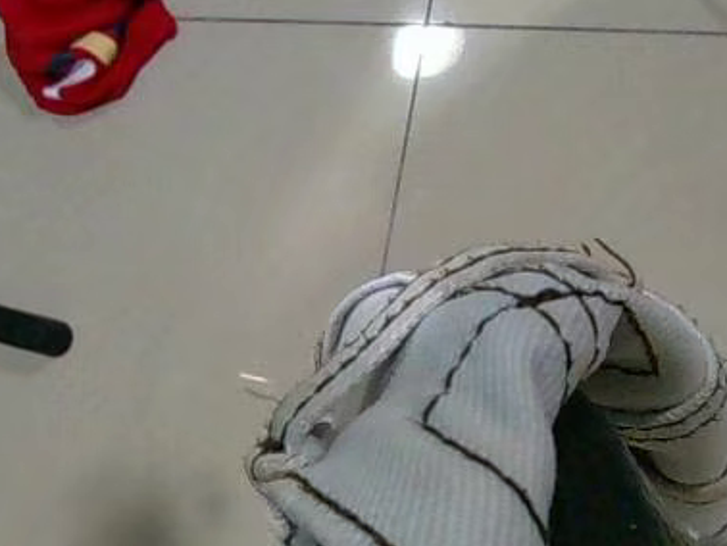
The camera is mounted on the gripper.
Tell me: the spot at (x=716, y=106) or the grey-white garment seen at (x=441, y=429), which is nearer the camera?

That's the grey-white garment seen at (x=441, y=429).

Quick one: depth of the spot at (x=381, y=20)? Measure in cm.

Around 74 cm.

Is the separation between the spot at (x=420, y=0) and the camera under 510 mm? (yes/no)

No

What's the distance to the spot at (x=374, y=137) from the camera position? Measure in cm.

That's 72 cm.

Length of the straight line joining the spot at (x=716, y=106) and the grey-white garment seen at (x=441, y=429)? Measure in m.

My estimate is 0.66 m.

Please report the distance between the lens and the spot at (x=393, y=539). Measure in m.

About 0.05 m.

